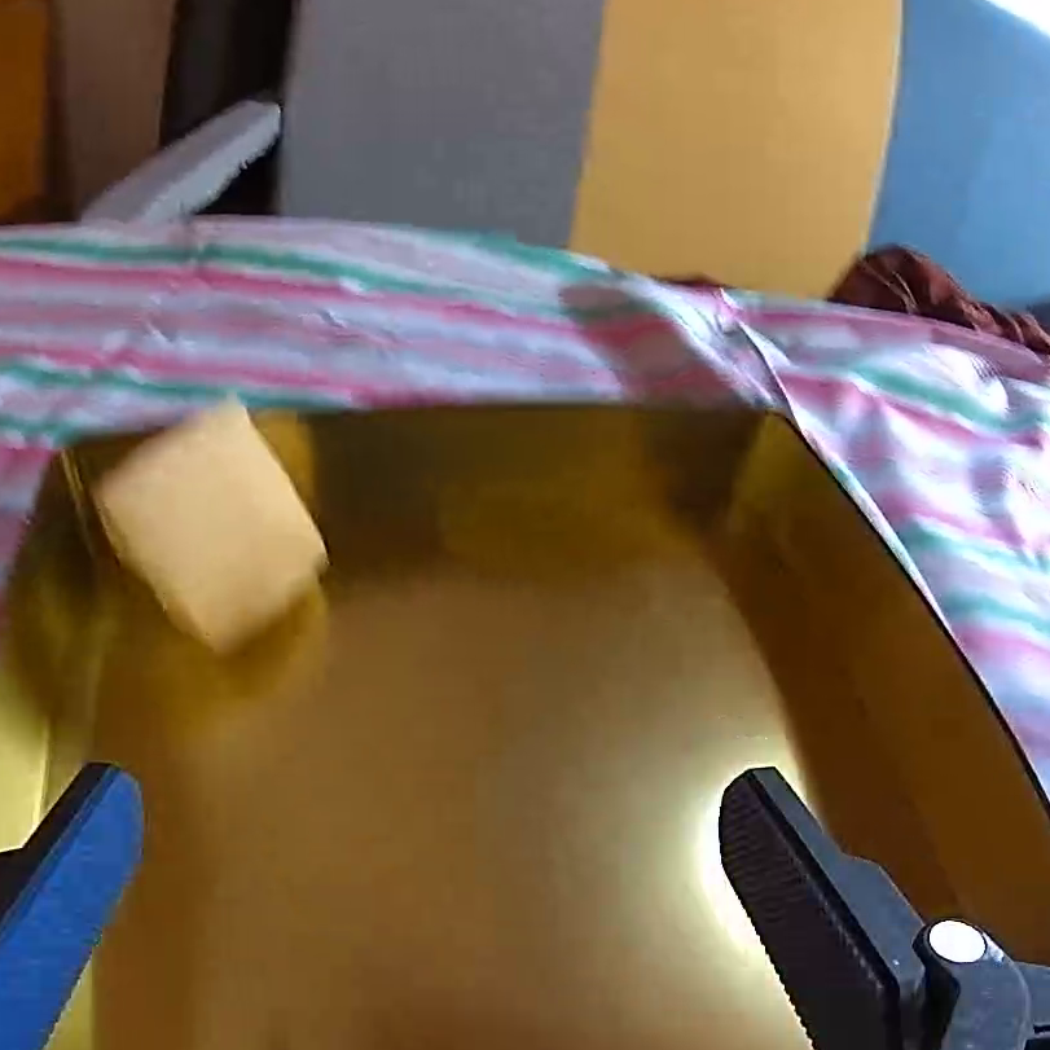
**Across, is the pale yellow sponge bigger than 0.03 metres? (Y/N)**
Y

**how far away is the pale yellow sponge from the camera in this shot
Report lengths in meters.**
0.214

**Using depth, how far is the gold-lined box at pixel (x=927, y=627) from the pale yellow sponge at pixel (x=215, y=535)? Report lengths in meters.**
0.217

